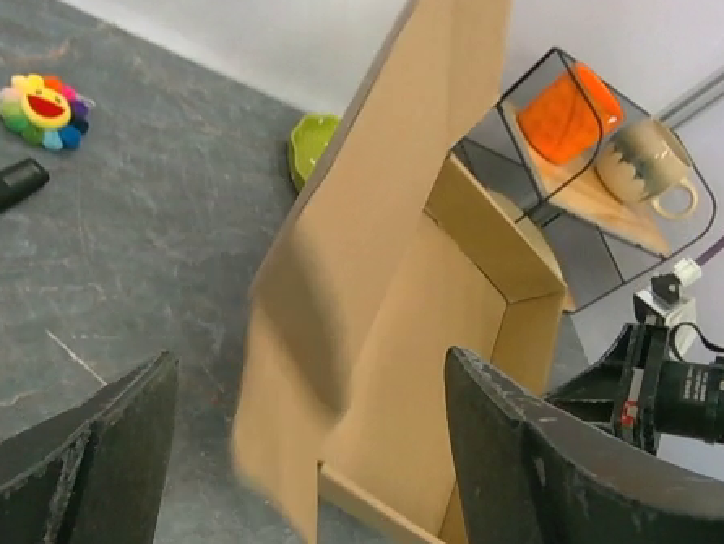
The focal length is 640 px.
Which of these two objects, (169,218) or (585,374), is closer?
(585,374)

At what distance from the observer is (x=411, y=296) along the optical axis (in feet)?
1.704

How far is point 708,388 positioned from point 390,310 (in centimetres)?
23.4

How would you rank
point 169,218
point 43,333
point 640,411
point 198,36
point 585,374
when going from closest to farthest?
point 43,333
point 640,411
point 585,374
point 169,218
point 198,36

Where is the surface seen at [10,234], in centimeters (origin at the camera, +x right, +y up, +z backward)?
(-25.9, 2.8, -45.1)

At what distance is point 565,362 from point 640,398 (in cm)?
44.0

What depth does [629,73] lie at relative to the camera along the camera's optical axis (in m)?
0.894

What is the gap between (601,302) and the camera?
97.3cm

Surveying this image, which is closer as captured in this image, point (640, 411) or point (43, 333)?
point (43, 333)

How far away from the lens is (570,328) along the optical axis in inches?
38.05

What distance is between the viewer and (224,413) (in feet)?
1.618

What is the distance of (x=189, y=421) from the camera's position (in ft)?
1.537

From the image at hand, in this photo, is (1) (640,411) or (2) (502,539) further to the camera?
(1) (640,411)

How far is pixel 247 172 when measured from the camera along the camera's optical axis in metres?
0.664

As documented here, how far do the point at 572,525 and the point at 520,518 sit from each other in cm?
2.0

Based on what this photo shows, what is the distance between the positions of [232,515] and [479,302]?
28.3 cm

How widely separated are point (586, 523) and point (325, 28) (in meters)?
0.734

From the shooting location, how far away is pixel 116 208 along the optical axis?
527 millimetres

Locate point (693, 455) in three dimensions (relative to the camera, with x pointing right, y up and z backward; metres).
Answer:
(0.425, -0.236, -0.838)

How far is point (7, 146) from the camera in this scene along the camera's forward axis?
487 millimetres

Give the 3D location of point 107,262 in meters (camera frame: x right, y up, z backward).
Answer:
(-0.202, 0.008, -0.493)

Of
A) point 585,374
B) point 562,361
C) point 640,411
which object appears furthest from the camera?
point 562,361

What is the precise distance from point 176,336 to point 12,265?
13.2 cm
